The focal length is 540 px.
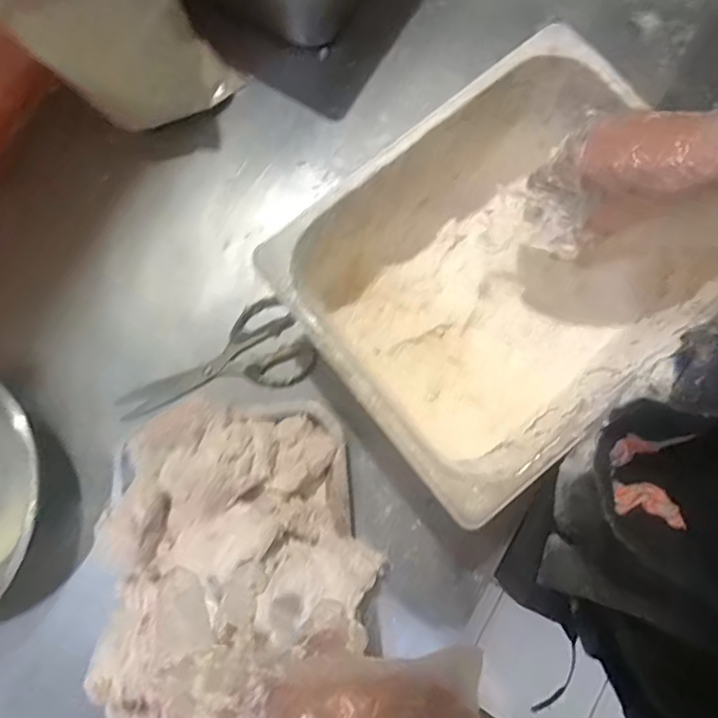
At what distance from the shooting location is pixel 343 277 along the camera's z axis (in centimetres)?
53.6

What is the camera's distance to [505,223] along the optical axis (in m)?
0.550

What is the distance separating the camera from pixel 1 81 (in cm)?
52.1

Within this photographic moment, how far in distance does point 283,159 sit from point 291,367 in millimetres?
229

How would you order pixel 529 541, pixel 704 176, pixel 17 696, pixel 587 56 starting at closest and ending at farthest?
pixel 704 176 → pixel 587 56 → pixel 529 541 → pixel 17 696

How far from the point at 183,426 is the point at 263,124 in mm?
332

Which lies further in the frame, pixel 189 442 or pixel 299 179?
pixel 299 179

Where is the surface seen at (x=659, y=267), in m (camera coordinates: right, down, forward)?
(0.286, -0.087, 0.493)

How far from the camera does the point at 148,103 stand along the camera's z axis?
538 mm

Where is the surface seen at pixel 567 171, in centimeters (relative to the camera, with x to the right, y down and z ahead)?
(15.8, -14.1, 39.2)

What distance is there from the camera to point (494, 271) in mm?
540

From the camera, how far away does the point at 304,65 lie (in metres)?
0.583

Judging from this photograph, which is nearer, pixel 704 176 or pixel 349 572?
pixel 704 176

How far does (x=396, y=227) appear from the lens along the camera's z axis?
0.526m

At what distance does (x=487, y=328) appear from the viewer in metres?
0.521

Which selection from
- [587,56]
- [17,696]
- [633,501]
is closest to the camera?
[633,501]

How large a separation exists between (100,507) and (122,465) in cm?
6.6

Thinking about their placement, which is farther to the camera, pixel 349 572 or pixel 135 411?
pixel 135 411

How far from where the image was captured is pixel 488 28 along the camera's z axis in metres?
0.626

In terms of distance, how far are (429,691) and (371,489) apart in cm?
26.9

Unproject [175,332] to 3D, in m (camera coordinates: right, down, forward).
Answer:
(-0.196, -0.029, 0.585)

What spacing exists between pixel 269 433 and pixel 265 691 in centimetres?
27.4
